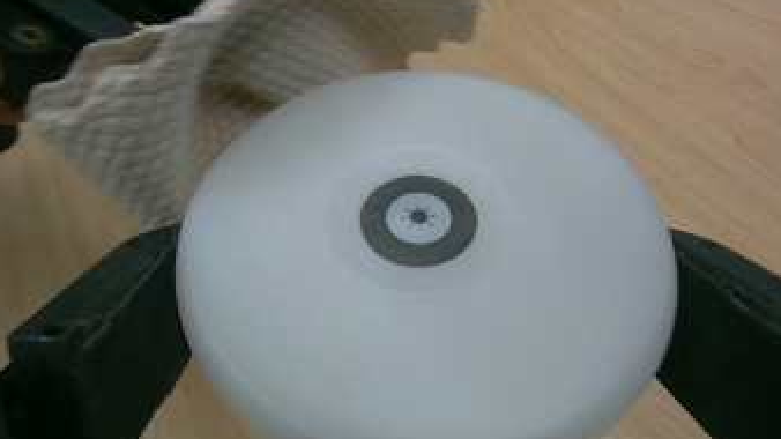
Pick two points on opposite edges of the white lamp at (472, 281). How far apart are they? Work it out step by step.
True span ≈ 6.9 cm
Edge pixels: (179, 281), (673, 281)
Span in the image = 673 − 179 = 494 px
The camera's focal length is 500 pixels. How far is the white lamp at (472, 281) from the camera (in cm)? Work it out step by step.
Distance from the camera = focal length × true span / span in the image = 500 × 6.9 / 494 = 7.0 cm
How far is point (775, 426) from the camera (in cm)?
6.2
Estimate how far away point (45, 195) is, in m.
0.26
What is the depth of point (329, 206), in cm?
7.6
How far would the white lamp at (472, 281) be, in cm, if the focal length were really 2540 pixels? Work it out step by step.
Distance from the camera = focal length × true span / span in the image = 2540 × 6.9 / 494 = 35.5 cm
